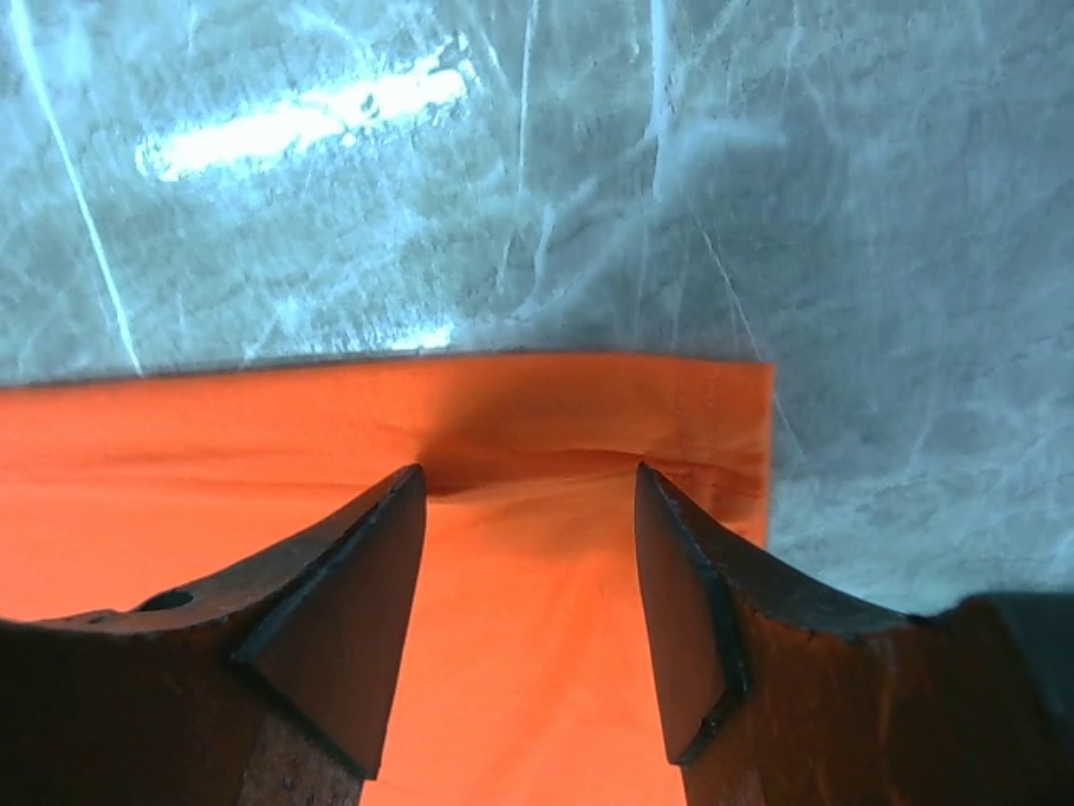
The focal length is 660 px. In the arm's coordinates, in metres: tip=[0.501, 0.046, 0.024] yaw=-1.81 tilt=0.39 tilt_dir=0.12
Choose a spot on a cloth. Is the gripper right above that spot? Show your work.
Cloth: pixel (140, 486)
Going straight down, the gripper lands at: (531, 467)
Error right in the image ≈ -0.106 m
Error up in the image ≈ -0.017 m
Image right, in the arm's axes = (cos(yaw), sin(yaw)) = (cos(-1.81), sin(-1.81)) = (-0.237, -0.972)
Image up, in the arm's axes = (-sin(yaw), cos(yaw)) = (0.972, -0.237)
Move = error right × image right + error up × image up = -0.106 × (-0.237, -0.972) + (-0.017) × (0.972, -0.237) = (0.009, 0.107) m
Goal = tip + move = (0.501, 0.046) + (0.009, 0.107) = (0.510, 0.153) m
Distance to move = √(0.009² + 0.107²) = 0.107 m
Lined up (within 0.02 m)? 0.107 ≥ 0.02, so no
